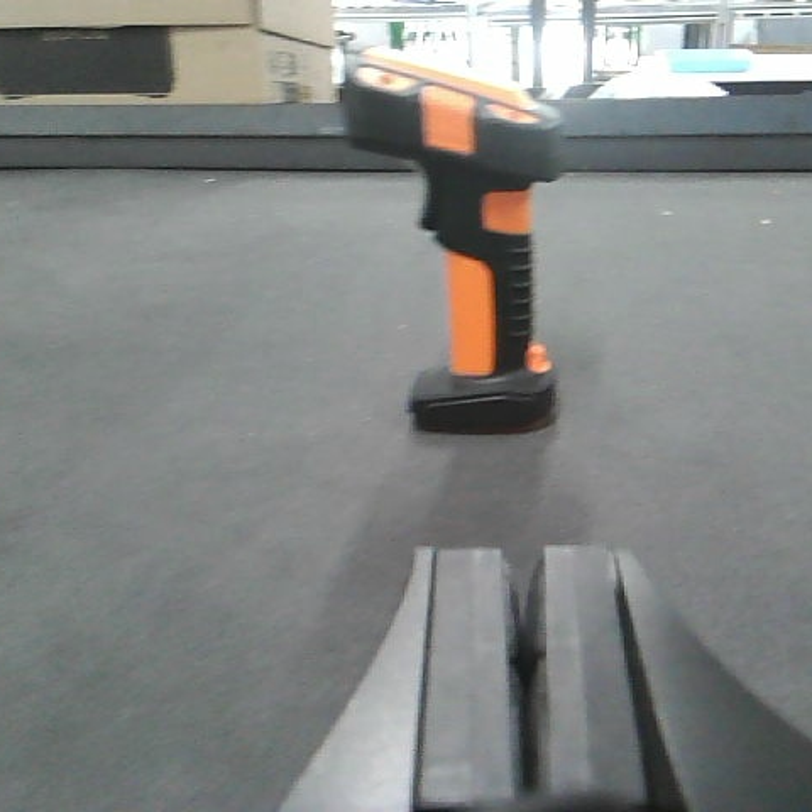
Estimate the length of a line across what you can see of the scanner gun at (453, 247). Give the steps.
Real span ≈ 17.7 cm
Edge pixels: (447, 65), (460, 432)
Apparent span = sqrt((460 - 447)^2 + (432 - 65)^2) = 367 px
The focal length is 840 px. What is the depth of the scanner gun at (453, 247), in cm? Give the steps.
Depth = focal length * real span / apparent span = 840 * 17.7 / 367 = 40.5 cm
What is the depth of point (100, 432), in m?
0.447
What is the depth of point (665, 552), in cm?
34.2
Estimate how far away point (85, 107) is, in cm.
93.9
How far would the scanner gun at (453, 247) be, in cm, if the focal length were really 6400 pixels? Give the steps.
Depth = focal length * real span / apparent span = 6400 * 17.7 / 367 = 308.7 cm
